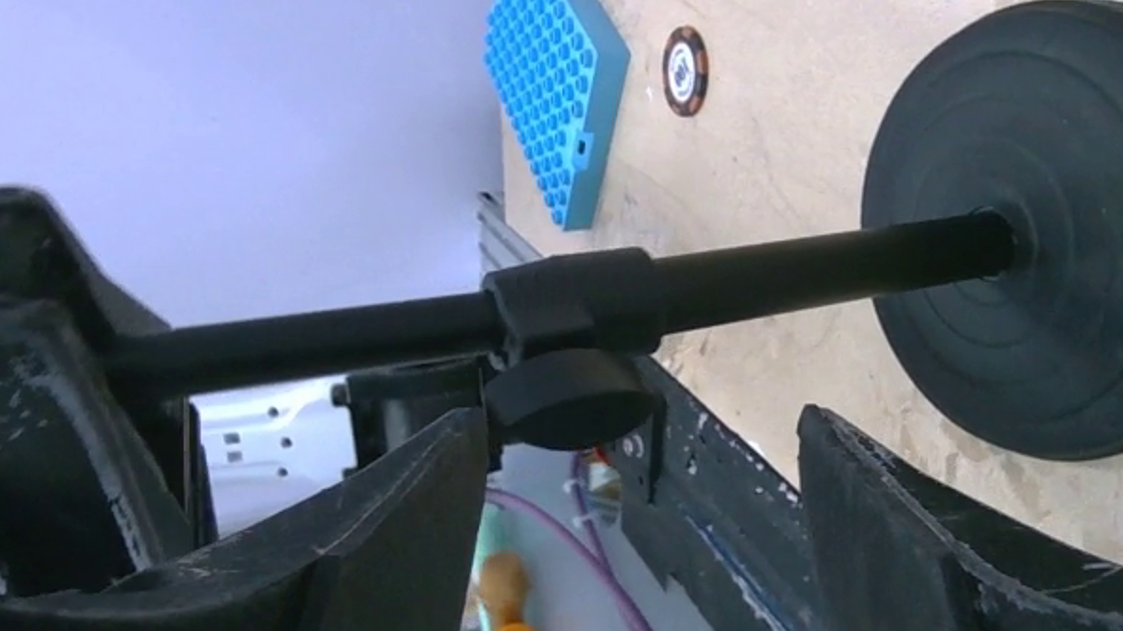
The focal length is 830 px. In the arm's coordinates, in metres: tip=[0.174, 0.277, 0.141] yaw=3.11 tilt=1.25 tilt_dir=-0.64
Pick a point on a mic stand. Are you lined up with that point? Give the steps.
Mic stand: at (1069, 230)
Going straight down, the gripper lands at: (1087, 396)
Offset right in the image ≈ -0.007 m
Offset up in the image ≈ 0.038 m
Image right, in the arm's axes = (cos(yaw), sin(yaw)) = (cos(3.11), sin(3.11)) = (-1.000, 0.032)
Image up, in the arm's axes = (-sin(yaw), cos(yaw)) = (-0.032, -1.000)
Move = offset right * image right + offset up * image up = -0.007 * (-1.000, 0.032) + 0.038 * (-0.032, -1.000) = (0.006, -0.038) m
Goal = tip + move = (0.174, 0.277) + (0.006, -0.038) = (0.180, 0.239) m
Length of the move = sqrt(0.006^2 + (-0.038)^2) = 0.038 m
Lined up (within 0.02 m)? 0.038 >= 0.02, so no
